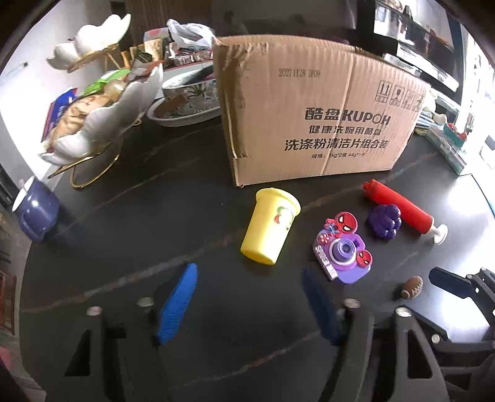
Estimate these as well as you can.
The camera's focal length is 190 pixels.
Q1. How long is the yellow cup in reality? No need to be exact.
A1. approximately 63 millimeters

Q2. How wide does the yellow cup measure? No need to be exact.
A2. approximately 33 millimeters

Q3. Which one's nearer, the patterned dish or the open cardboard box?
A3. the open cardboard box

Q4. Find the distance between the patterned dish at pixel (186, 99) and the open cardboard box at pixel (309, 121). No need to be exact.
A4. approximately 248 millimeters

